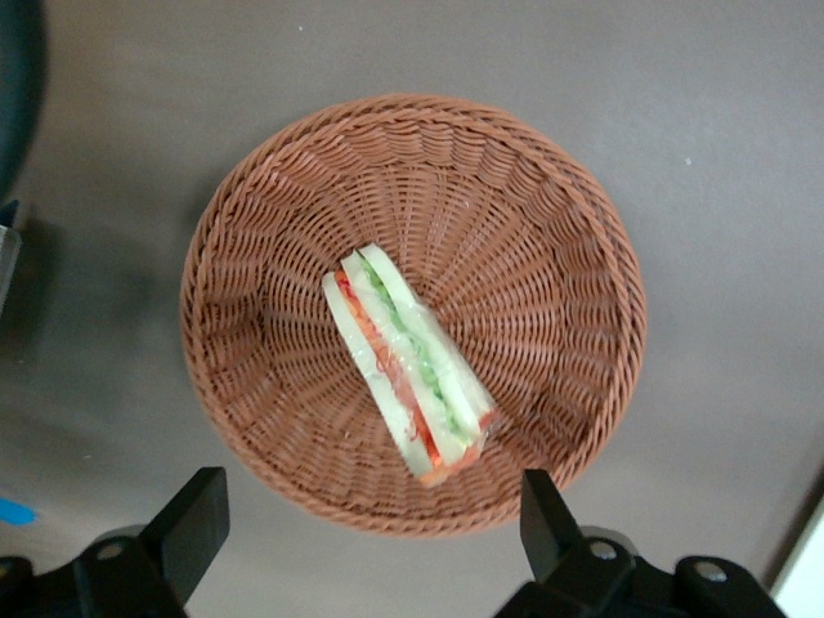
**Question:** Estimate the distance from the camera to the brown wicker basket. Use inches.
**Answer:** Maybe 13.1 inches.

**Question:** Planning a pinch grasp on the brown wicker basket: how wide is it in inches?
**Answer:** 11.3 inches or so.

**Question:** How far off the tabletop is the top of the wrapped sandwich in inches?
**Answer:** It reaches 5.1 inches.

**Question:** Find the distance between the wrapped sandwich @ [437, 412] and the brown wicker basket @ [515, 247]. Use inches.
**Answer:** Just about 5.2 inches.

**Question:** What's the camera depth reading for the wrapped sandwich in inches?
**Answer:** Around 10.3 inches.

